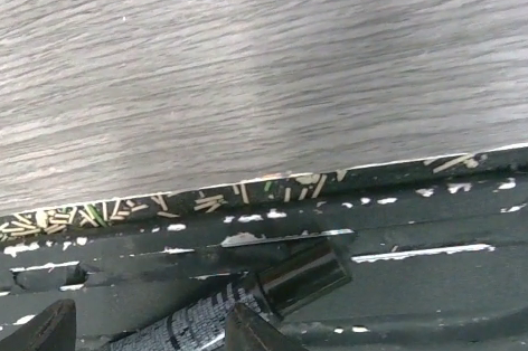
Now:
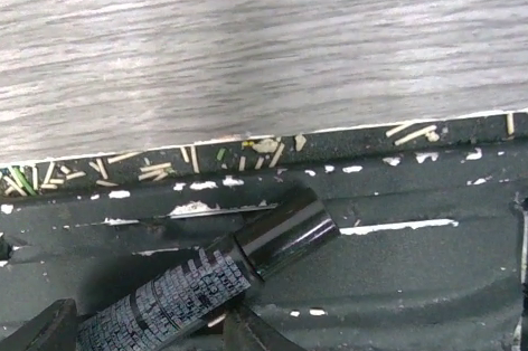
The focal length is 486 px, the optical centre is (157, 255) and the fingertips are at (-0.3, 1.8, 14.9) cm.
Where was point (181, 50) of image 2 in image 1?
[226, 103]
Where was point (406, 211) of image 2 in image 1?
[442, 238]
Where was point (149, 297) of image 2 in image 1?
[183, 322]
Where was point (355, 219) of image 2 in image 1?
[392, 245]
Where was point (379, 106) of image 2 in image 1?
[411, 143]
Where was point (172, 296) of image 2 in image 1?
[202, 324]
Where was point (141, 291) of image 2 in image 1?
[176, 316]
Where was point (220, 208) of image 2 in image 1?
[266, 238]
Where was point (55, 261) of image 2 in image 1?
[123, 284]
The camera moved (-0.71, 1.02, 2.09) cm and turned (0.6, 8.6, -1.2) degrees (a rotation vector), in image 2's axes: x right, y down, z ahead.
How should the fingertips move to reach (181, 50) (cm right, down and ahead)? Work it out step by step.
Match in image 1: (226, 103)
Lens distortion: small
Corrected for the turn = (226, 103) rotated by (-0.6, -8.6, 1.2) degrees = (156, 111)
Disparity in y = 111 − 50 = 61 px
Pixels from centre = 111 − 255 = -144 px
Depth = (focal length × move down − pixels from centre × move ahead) ÷ disparity = (486 × 1.02 − (-144) × 2.09) ÷ 61 = (495.72 − (-300.96)) ÷ 61 = 796.68 ÷ 61 = 13.1 cm
Right of the camera = (x − centre x) × depth ÷ focal length = (181 − 157) × 13.1 ÷ 486 = 0.6 cm
Down from the camera = (y − centre y) × depth ÷ focal length = (50 − 255) × 13.1 ÷ 486 = -5.5 cm
From the fingertips = (right, down, depth) − fingertips = (0.6, -5.5, 13.1) − (-0.3, 1.8, 14.9) = (0.9, -7.3, -1.8) cm
If I closed now, would that point be between the fingertips? no
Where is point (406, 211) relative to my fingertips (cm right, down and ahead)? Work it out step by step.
Match in image 1: (442, 238)
Lens distortion: small
Corrected for the turn = (442, 238) rotated by (-0.6, -8.6, 1.2) degrees = (351, 249)
Disparity in x = 351 − 406 = -55 px
Pixels from centre = 351 − 157 = 194 px
Depth = (focal length × move right − pixels from centre × move ahead) ÷ disparity = (486 × (-0.71) − 194 × 2.09) ÷ (-55) = (-345.06 − 405.46) ÷ (-55) = -750.52 ÷ (-55) = 13.6 cm
Right of the camera = (x − centre x) × depth ÷ focal length = (406 − 157) × 13.6 ÷ 486 = 7.0 cm
Down from the camera = (y − centre y) × depth ÷ focal length = (211 − 255) × 13.6 ÷ 486 = -1.2 cm
From the fingertips = (right, down, depth) − fingertips = (7.0, -1.2, 13.6) − (-0.3, 1.8, 14.9) = (7.3, -3.0, -1.3) cm
If I closed now, would that point be between the fingertips? no
